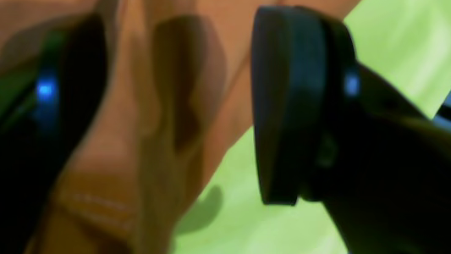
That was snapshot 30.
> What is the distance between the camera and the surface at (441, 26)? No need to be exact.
23 cm
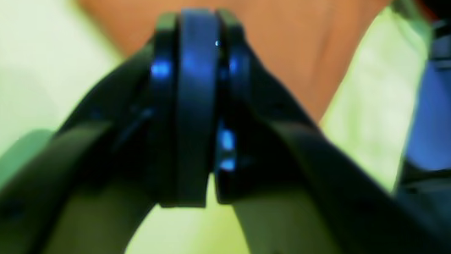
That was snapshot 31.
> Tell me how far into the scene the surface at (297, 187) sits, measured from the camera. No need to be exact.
7 cm
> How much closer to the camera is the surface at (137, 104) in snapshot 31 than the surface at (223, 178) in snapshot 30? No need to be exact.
8 cm
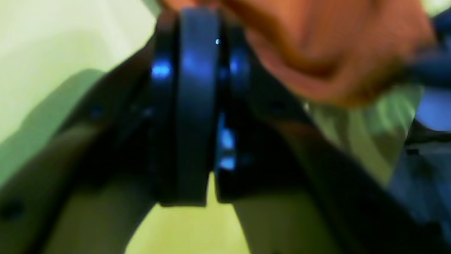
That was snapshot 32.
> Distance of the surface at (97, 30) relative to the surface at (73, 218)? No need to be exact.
9 cm
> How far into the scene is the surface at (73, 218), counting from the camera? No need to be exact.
7 cm
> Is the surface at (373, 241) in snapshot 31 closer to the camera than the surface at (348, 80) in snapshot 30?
Yes
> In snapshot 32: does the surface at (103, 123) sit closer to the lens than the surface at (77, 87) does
Yes
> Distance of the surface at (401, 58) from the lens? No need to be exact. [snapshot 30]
22 cm
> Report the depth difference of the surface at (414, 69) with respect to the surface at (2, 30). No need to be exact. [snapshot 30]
11 cm
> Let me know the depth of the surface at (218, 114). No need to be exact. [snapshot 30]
15 cm
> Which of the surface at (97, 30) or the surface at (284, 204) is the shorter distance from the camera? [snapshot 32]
The surface at (284, 204)
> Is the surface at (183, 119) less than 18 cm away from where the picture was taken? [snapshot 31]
Yes
